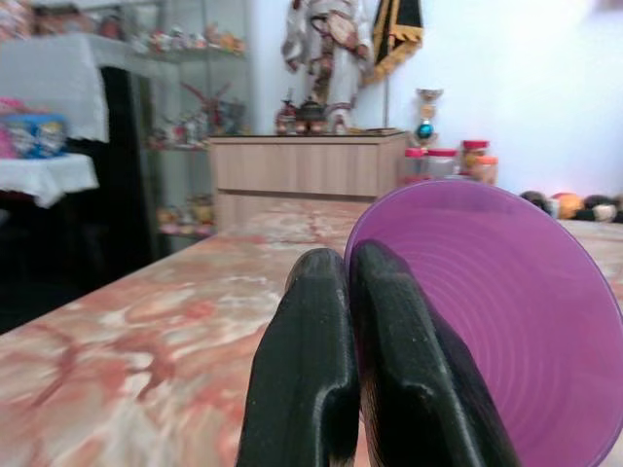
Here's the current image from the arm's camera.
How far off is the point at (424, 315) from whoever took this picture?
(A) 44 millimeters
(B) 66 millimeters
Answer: (B) 66 millimeters
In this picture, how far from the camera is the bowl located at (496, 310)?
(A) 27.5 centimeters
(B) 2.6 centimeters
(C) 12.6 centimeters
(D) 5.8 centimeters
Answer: (C) 12.6 centimeters
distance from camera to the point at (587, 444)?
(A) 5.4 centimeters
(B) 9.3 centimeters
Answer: (B) 9.3 centimeters
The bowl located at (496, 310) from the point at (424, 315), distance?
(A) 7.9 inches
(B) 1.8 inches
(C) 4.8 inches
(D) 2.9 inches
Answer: (D) 2.9 inches
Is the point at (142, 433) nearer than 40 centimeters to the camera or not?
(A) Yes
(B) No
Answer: (A) Yes
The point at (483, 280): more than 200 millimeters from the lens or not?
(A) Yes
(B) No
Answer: (B) No
